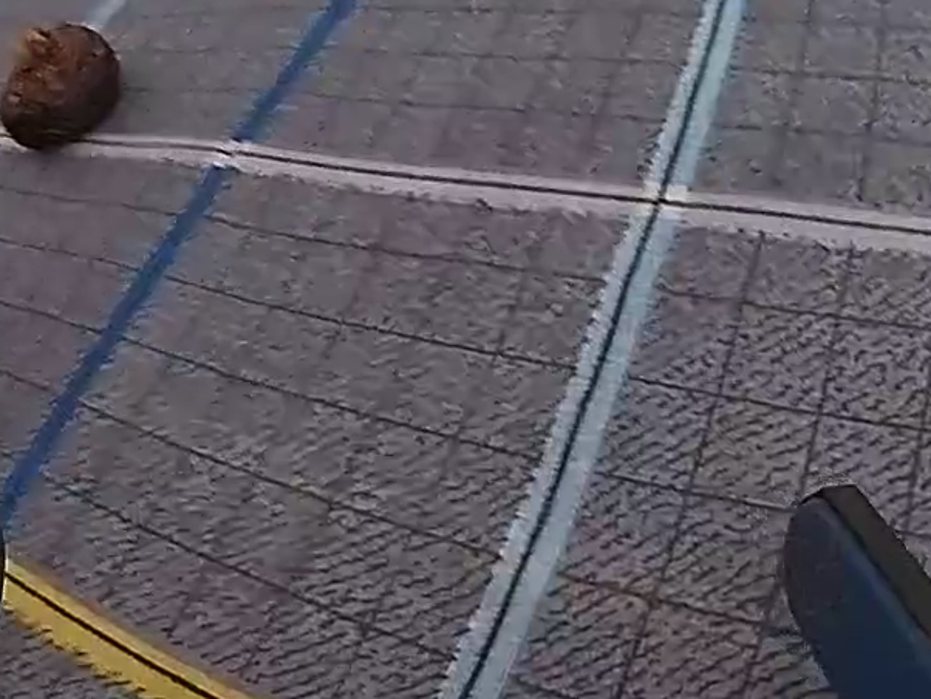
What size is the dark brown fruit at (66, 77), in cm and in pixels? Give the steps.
Actual size ≈ 3.7 cm
Edge pixels: (41, 149), (85, 26)
Apparent size = √((85 − 41)² + (149 − 26)²) = 131 px
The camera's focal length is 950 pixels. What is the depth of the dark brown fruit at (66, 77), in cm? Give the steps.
Depth = focal length × actual size / apparent size = 950 × 3.7 / 131 = 26.8 cm
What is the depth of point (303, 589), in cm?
14.2
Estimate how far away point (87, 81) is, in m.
0.252
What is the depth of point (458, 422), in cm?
15.4
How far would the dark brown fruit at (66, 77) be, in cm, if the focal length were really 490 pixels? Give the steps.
Depth = focal length × actual size / apparent size = 490 × 3.7 / 131 = 13.8 cm
